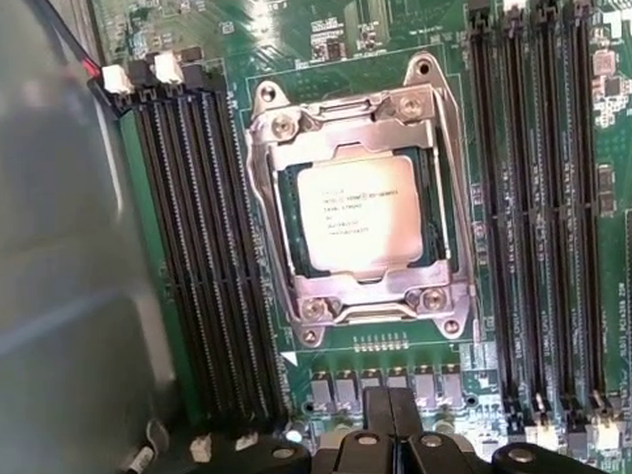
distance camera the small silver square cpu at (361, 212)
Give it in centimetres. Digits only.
18.6
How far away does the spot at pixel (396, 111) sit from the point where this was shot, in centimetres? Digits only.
17.9
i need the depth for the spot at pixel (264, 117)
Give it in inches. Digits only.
7.5
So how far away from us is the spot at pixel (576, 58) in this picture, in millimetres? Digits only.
163
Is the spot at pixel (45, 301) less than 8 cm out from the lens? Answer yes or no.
no
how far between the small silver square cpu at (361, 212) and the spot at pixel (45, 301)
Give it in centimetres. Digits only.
10.8
